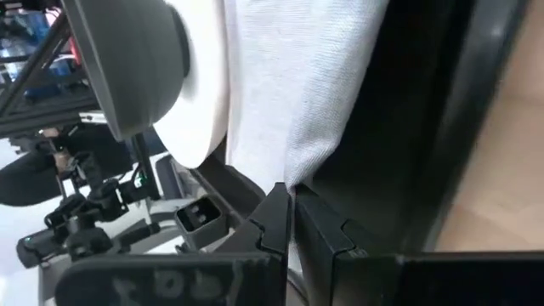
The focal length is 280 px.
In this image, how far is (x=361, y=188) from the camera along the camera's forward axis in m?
0.129

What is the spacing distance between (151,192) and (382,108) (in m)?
0.719

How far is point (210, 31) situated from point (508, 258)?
181 mm

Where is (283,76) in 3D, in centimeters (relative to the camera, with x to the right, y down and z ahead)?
(0.6, -3.8, 13.6)

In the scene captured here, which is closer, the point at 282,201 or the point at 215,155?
the point at 282,201

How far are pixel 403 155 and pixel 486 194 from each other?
0.029m

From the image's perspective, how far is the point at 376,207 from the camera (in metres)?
0.125

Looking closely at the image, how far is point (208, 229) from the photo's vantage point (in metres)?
0.296

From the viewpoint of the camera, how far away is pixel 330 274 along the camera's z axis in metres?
0.062

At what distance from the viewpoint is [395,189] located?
0.113 meters

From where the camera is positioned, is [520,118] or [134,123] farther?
[134,123]

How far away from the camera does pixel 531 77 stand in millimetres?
75

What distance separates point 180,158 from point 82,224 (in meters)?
0.453

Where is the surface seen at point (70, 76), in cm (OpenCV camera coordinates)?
(-107.9, -41.6, 148.3)

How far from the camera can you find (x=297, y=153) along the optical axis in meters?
0.121

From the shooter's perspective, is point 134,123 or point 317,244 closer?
point 317,244

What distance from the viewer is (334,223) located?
0.072 m

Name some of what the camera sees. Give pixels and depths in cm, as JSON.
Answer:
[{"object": "tray", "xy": [408, 127], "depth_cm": 10.1}]
